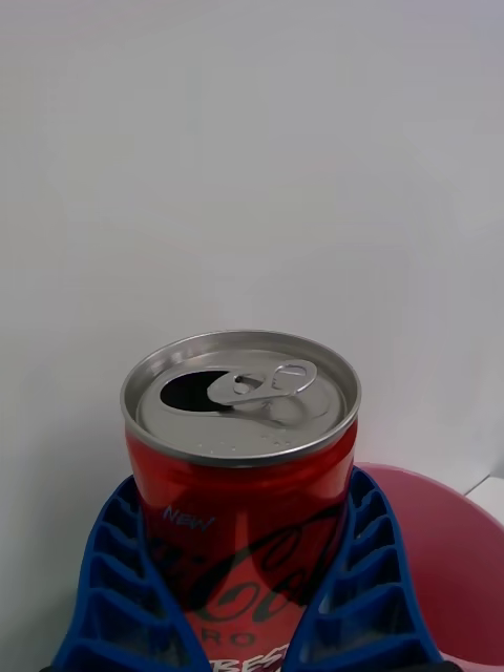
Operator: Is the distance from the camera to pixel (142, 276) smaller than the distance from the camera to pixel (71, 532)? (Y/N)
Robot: Y.
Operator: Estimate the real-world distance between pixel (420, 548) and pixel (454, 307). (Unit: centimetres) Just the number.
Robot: 21.4
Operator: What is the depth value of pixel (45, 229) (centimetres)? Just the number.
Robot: 14.1
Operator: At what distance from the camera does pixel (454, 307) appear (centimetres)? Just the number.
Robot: 36.2
